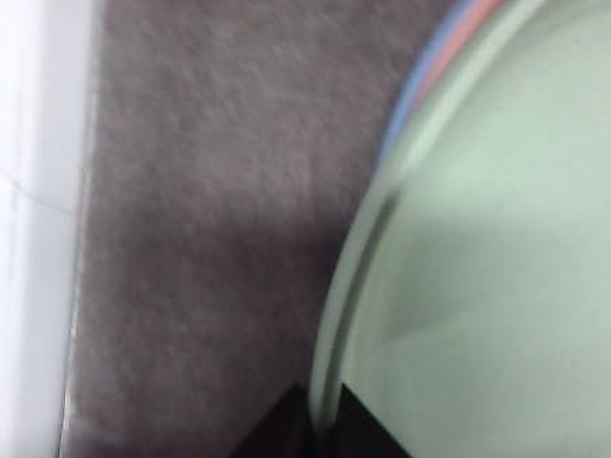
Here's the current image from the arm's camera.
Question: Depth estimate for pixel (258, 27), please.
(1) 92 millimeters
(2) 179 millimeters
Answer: 2

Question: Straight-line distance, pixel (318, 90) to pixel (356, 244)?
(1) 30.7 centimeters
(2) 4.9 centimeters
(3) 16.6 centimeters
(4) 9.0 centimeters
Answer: 4

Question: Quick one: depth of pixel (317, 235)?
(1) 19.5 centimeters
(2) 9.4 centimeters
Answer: 1

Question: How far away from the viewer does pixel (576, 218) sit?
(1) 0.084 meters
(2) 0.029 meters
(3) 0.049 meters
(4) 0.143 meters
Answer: 4

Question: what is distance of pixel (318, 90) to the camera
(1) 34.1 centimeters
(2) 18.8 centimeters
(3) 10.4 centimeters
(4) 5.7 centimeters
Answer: 2

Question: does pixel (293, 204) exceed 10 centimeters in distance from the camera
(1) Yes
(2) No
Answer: 1

